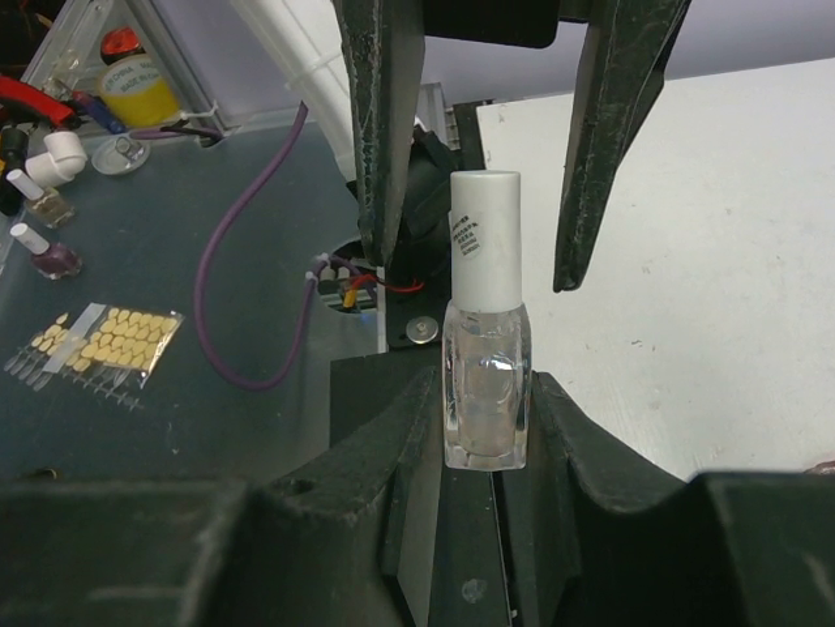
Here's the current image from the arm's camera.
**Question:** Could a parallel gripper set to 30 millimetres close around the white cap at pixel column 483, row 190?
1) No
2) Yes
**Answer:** 2) Yes

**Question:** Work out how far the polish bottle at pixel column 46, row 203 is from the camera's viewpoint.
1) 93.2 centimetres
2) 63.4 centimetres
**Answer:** 2) 63.4 centimetres

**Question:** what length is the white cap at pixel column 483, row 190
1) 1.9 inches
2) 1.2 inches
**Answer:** 2) 1.2 inches

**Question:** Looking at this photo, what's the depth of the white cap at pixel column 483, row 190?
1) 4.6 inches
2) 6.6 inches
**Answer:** 1) 4.6 inches

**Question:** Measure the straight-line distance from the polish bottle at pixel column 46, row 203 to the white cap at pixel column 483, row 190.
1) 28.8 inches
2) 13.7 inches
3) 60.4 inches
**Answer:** 1) 28.8 inches

